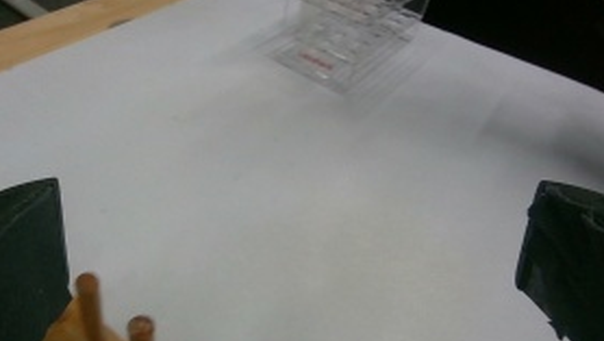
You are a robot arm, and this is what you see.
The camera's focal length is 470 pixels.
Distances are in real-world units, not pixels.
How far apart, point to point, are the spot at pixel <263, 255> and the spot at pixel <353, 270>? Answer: Estimated: 0.057 meters.
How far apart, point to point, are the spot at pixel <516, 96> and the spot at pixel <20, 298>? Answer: Estimated: 0.513 meters.
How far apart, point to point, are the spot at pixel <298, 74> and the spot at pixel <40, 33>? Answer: Estimated: 0.272 meters.
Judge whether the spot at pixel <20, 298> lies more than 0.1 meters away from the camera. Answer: no
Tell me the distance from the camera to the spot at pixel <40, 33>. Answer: Its depth is about 0.464 meters.
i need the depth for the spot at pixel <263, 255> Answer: The camera is 0.295 meters from the spot at pixel <263, 255>.
